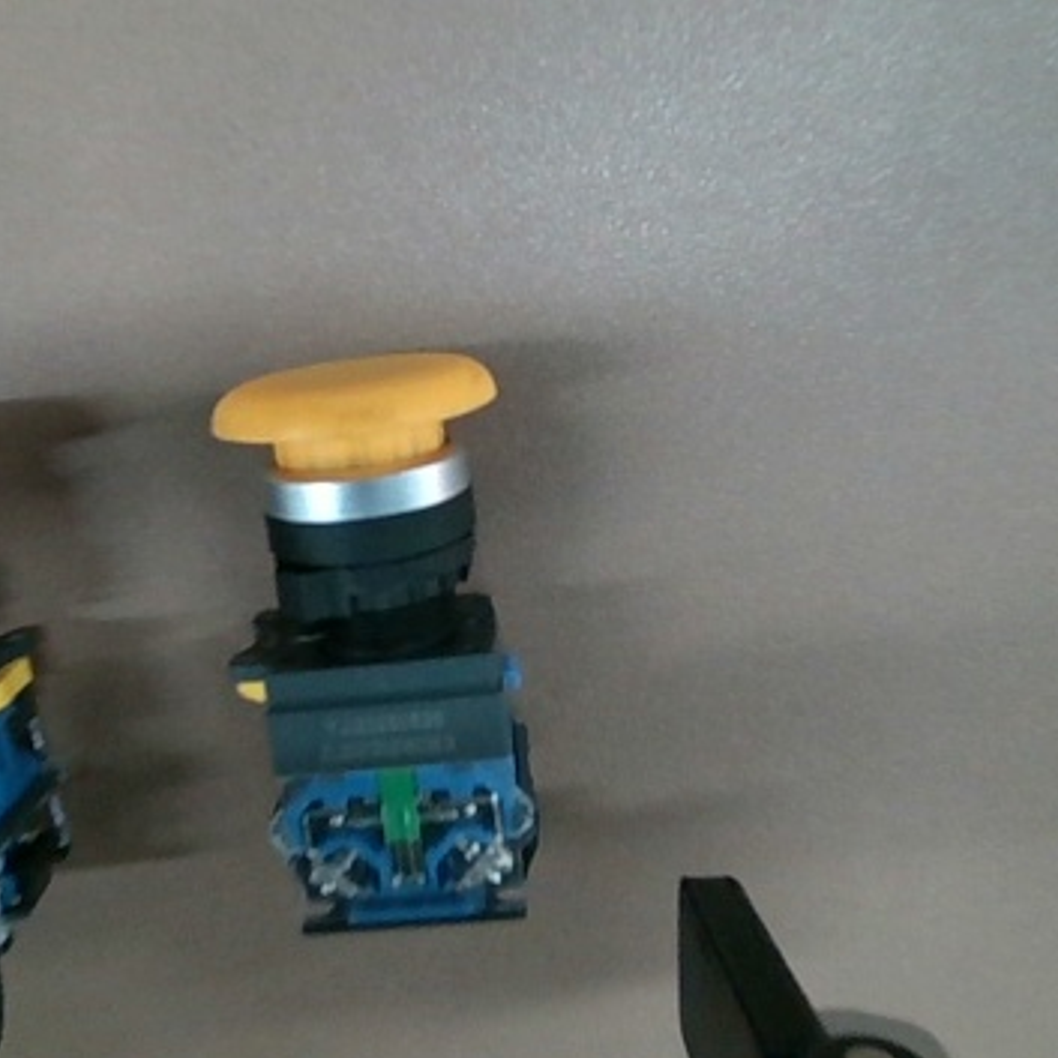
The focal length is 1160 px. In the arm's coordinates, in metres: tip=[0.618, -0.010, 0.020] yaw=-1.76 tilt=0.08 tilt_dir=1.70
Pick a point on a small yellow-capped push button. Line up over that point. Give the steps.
Small yellow-capped push button: pixel (370, 415)
Spot straight below the gripper: (340, 894)
Offset right in the image ≈ 0.005 m
Offset up in the image ≈ 0.068 m
Image right, in the arm's axes = (cos(yaw), sin(yaw)) = (cos(-1.76), sin(-1.76)) = (-0.188, -0.982)
Image up, in the arm's axes = (-sin(yaw), cos(yaw)) = (0.982, -0.188)
Move = offset right × image right + offset up × image up = 0.005 × (-0.188, -0.982) + 0.068 × (0.982, -0.188) = (0.066, -0.018) m
Target = tip + move = (0.618, -0.010) + (0.066, -0.018) = (0.684, -0.028) m
Distance to move = √(0.066² + (-0.018)²) = 0.068 m
Lined up to begin with (within 0.02 m)? 0.068 ≥ 0.02, so no
